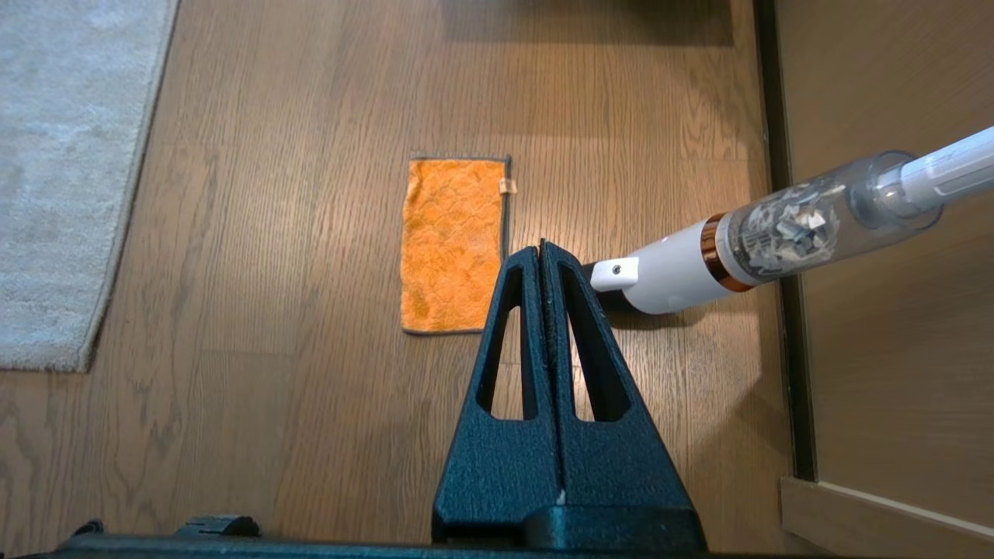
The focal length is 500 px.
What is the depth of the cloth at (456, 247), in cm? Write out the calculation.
Real size ≈ 24.6 cm
Endpoints: (452, 333), (462, 158)
Size in pixels = √((462 - 452)² + (333 - 158)²) = 175 px
Depth = focal length · real size / size in pixels = 500 · 24.6 / 175 = 70.3 cm
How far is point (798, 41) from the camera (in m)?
0.620
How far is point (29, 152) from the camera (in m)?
0.727
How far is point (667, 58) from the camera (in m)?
0.739
